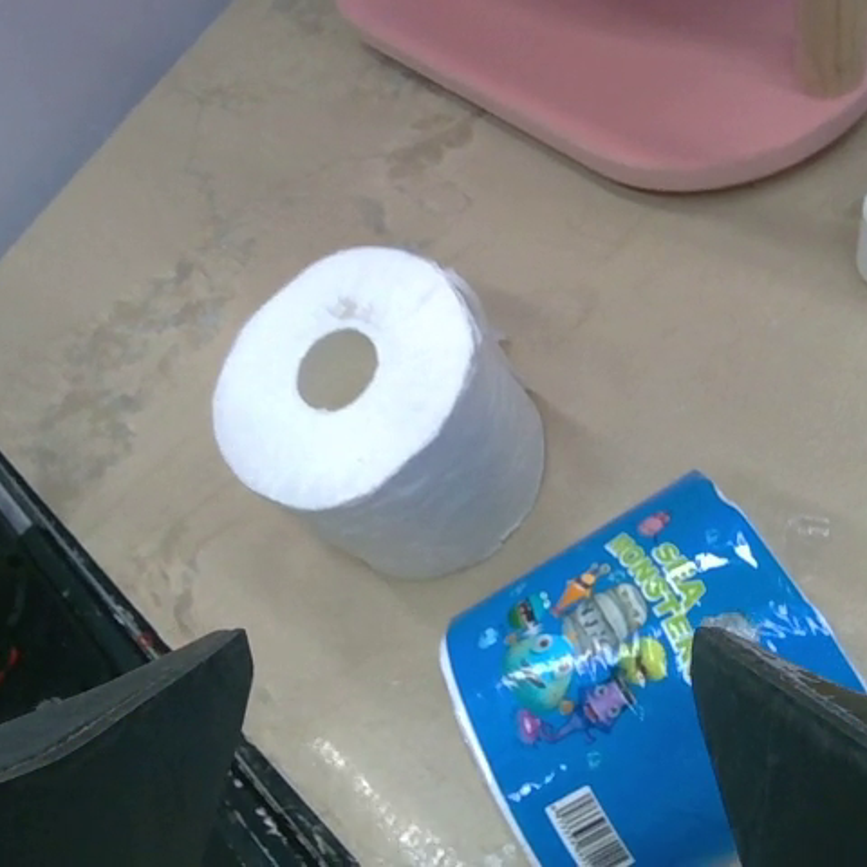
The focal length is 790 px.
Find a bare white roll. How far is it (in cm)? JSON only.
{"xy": [407, 470], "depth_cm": 27.7}
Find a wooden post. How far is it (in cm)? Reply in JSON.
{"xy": [831, 55], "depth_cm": 34.5}
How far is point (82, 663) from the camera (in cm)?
40.8
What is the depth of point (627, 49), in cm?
43.1
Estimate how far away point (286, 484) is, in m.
0.29
